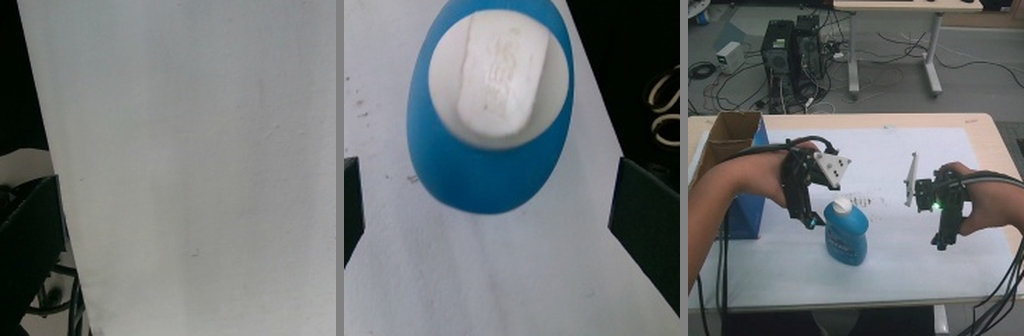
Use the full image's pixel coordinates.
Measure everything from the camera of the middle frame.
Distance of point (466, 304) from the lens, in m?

The depth is 0.262 m.

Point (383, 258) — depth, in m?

Close to 0.254 m.

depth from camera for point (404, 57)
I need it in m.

Close to 0.262 m.

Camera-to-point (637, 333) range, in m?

Roughly 0.281 m.

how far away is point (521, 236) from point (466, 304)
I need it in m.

~0.069 m

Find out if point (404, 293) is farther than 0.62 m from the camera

nope

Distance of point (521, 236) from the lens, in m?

That's 0.271 m.

